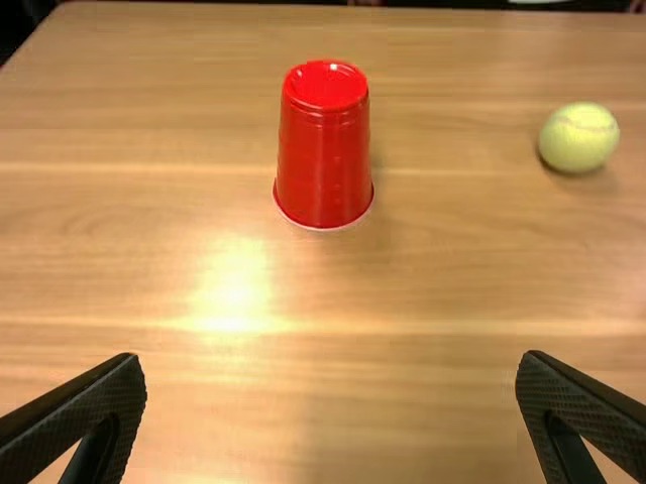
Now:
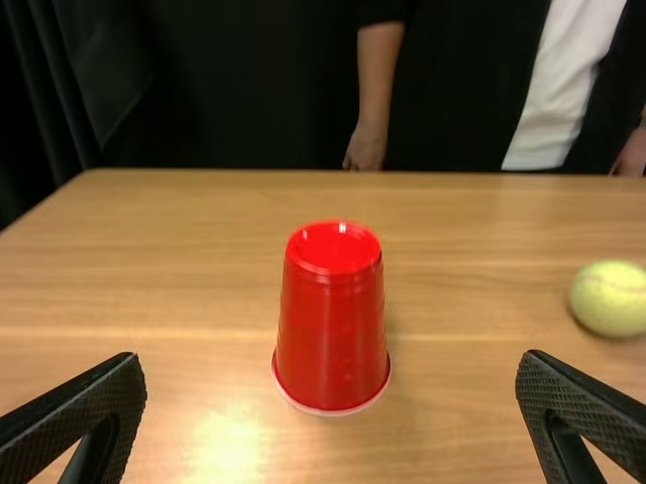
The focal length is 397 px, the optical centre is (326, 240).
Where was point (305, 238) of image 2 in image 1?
[299, 76]
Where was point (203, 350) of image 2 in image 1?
[213, 182]
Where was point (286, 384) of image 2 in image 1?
[285, 207]
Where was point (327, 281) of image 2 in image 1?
[319, 117]
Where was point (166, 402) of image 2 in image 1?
[188, 222]
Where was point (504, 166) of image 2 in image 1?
[511, 0]
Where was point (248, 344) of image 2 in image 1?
[252, 176]
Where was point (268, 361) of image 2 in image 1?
[270, 190]
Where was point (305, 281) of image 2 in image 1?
[300, 117]
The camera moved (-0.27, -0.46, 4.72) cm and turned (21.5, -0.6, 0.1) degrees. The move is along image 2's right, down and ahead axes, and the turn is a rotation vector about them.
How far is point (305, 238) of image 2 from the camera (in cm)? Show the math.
In image 1: (299, 76)
Lens distortion: small
With the camera's turn undone = (299, 76) rotated by (-21.5, 0.6, -0.1) degrees = (305, 234)
Disparity in y = 234 - 238 = -4 px, too small to triangulate
Depth ≈ 26.7 cm
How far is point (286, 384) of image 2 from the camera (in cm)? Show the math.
In image 1: (285, 207)
Lens distortion: small
With the camera's turn undone = (285, 207) rotated by (-21.5, 0.6, -0.1) degrees = (288, 359)
Disparity in y = 359 - 384 = -25 px
Pixels from centre = 359 - 240 = 119 px
Depth = (focal length * move down - pixels from centre * move ahead) / disparity = (397 * (-0.46) - 119 * 4.72) / (-25) = (-182.62 - 561.68) / (-25) = -744.3 / (-25) = 29.8 cm
